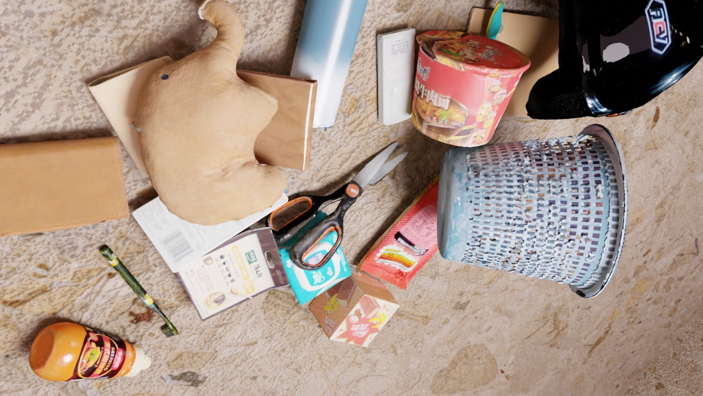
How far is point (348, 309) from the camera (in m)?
0.776
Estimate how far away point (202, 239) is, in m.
0.574
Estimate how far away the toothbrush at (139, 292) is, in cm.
64.1
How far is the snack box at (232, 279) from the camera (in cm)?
65.9
